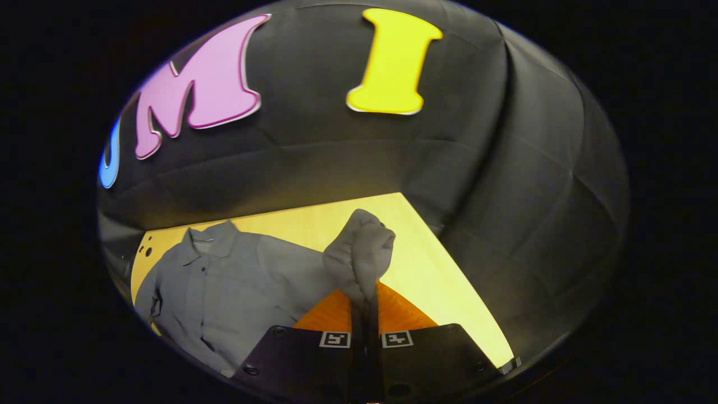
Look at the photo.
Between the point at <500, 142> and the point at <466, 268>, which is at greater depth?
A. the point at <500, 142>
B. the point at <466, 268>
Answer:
B. the point at <466, 268>
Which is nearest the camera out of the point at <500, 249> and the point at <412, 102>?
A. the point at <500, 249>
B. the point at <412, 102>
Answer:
B. the point at <412, 102>
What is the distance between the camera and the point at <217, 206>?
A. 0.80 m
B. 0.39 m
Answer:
B. 0.39 m
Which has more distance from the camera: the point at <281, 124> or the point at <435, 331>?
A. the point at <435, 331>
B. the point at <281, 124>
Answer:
B. the point at <281, 124>
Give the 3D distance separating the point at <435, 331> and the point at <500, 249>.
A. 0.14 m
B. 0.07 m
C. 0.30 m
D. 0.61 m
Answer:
D. 0.61 m
